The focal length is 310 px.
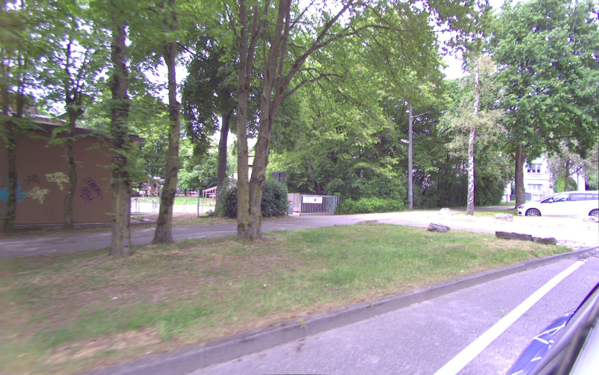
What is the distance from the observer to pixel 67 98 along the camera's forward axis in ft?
35.3

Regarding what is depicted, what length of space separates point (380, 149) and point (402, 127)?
2.60 m

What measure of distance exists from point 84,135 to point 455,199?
30.0m

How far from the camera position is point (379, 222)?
12717mm

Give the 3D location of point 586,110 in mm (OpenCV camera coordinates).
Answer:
(16008, -3889, 17008)

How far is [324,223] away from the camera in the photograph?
13.6m

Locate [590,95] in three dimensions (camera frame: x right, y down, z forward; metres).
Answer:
(16.35, -4.71, 17.19)

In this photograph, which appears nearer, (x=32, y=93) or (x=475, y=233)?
(x=475, y=233)

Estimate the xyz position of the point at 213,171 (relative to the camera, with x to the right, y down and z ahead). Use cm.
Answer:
(-452, -67, 1705)

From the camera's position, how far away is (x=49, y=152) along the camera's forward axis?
12180 millimetres

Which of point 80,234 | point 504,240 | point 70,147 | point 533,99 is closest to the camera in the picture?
point 504,240

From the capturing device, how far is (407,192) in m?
23.3

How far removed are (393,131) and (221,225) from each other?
1522 cm

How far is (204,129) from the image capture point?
13723 mm

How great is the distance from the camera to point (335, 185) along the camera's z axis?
75.4 ft

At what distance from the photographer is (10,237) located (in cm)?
931

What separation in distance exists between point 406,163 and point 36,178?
85.5 ft

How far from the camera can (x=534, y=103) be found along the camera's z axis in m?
16.9

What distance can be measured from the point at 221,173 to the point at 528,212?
41.2 meters

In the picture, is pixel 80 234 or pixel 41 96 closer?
pixel 80 234

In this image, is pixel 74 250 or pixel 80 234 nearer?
pixel 74 250

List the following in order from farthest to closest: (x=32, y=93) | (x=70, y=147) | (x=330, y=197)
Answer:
1. (x=330, y=197)
2. (x=70, y=147)
3. (x=32, y=93)

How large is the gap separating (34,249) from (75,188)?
4.04 meters
